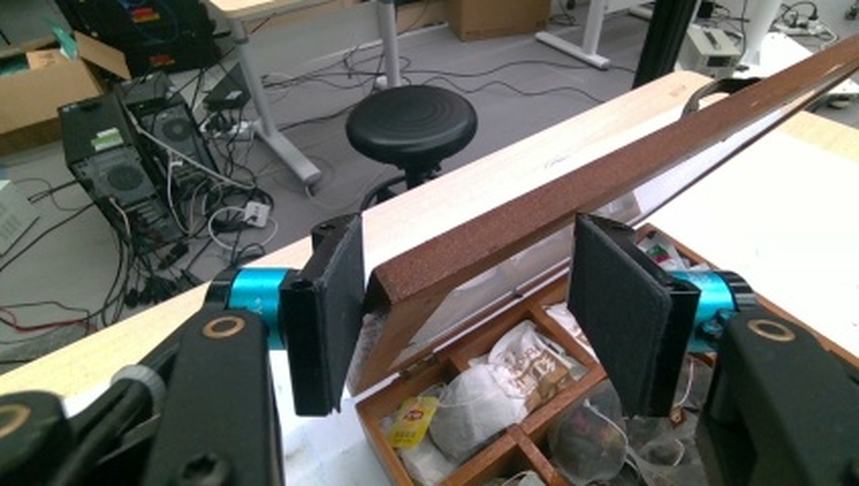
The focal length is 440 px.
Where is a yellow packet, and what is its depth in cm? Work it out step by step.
Position in the image: (418, 408)
Opposite edges: (401, 446), (422, 397)
Size in the image = √((422 - 401)² + (446 - 397)²) = 53 px
True size ≈ 2.8 cm
Distance from the camera = focal length × true size / size in the image = 440 × 2.8 / 53 = 23.2 cm
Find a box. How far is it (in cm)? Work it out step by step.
Position in the image: (497, 23)
Opposite edges: (448, 20), (545, 20)
Size in the image = 545 - 448 = 97 px
True size ≈ 56.3 cm
Distance from the camera = focal length × true size / size in the image = 440 × 56.3 / 97 = 255.4 cm
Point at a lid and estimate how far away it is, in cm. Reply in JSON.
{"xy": [416, 278], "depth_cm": 9.9}
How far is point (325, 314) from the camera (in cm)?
7.9
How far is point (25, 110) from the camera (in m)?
1.759
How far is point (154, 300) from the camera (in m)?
1.268
